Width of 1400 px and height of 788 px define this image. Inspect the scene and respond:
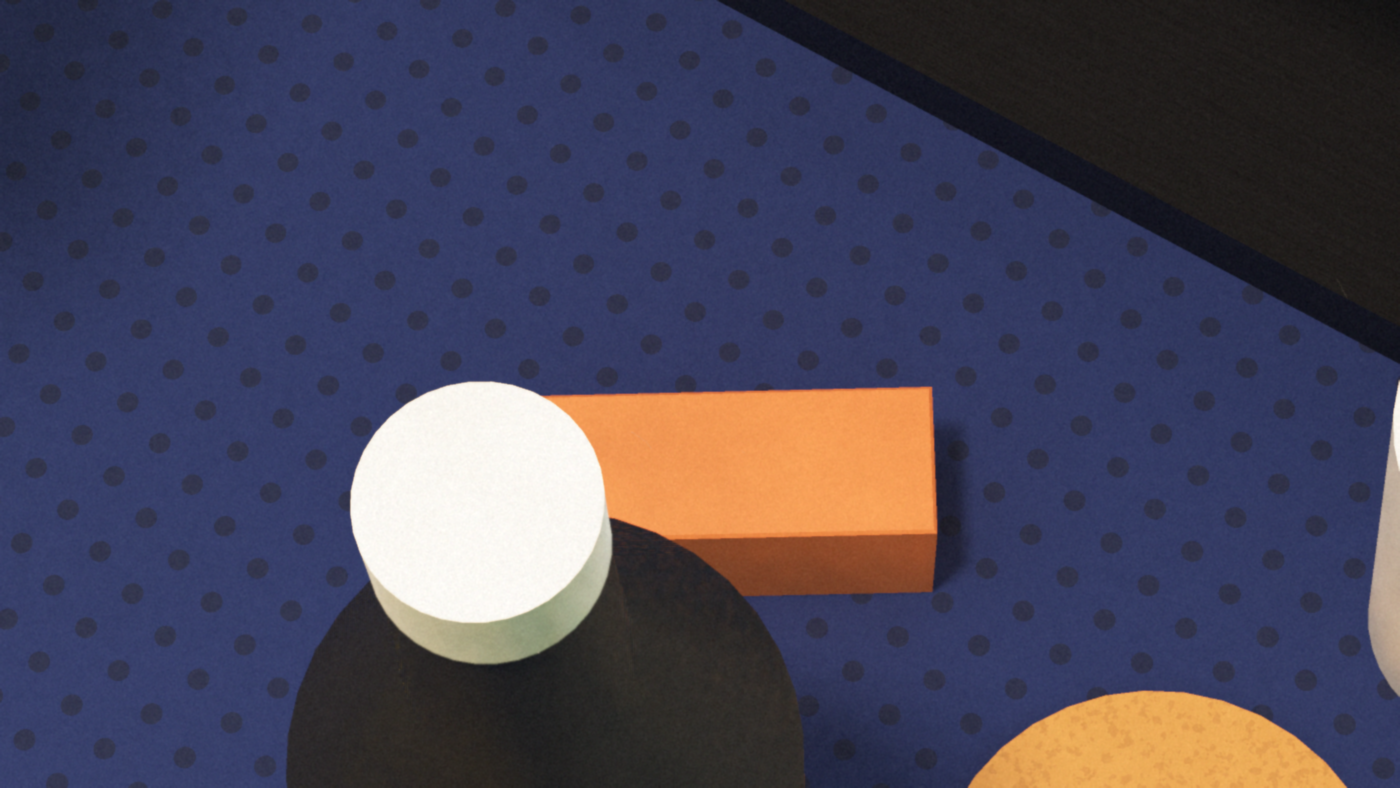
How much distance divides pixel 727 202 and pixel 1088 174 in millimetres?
75

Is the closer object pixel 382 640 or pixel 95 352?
pixel 382 640

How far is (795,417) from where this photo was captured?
732mm

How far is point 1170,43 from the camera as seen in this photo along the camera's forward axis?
78.1cm

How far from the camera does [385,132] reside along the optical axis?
2.619ft

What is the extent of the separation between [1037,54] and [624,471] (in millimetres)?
129

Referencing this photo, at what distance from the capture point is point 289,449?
0.774 m

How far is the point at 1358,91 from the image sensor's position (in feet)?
2.545

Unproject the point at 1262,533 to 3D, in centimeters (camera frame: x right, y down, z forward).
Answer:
(11.2, 2.8, 76.1)

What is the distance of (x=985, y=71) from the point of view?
78.0 centimetres

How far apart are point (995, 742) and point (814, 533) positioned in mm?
60

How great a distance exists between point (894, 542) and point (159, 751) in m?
0.152

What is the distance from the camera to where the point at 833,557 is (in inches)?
29.01

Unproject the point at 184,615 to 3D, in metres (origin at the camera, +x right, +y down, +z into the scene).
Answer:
(-0.103, 0.044, 0.762)

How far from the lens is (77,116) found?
802 mm

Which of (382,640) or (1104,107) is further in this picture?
(1104,107)

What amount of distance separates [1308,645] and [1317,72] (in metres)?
0.118

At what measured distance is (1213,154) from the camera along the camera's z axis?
2.532ft

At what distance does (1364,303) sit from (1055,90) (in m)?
0.076

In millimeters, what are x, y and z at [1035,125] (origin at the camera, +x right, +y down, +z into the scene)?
(68, -55, 775)
